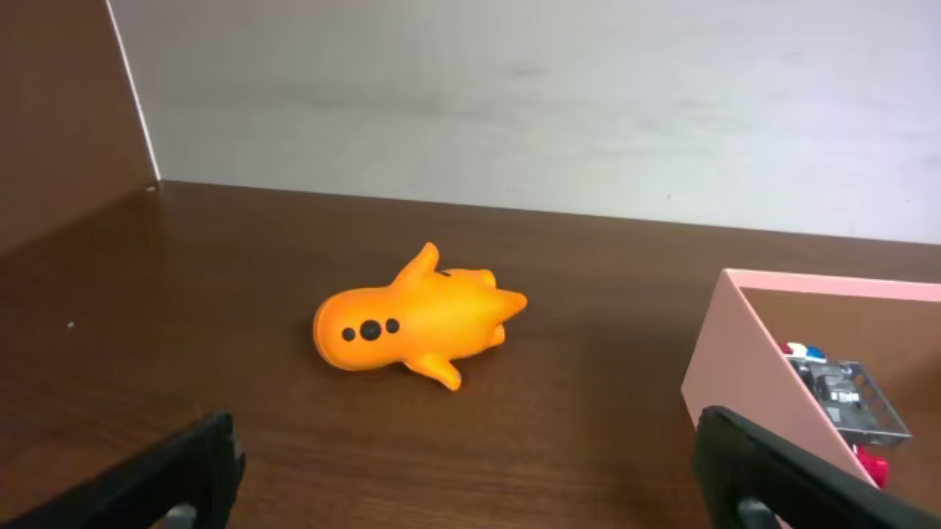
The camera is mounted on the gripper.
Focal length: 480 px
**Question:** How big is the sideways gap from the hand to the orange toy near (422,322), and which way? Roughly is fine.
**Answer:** Best guess: 0.03 m left.

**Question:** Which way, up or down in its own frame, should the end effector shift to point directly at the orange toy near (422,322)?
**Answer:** Shift down.

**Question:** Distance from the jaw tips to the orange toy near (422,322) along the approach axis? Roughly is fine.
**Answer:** About 0.20 m.

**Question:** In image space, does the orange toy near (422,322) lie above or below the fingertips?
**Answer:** In the camera image, the orange toy near (422,322) is above the fingertips.

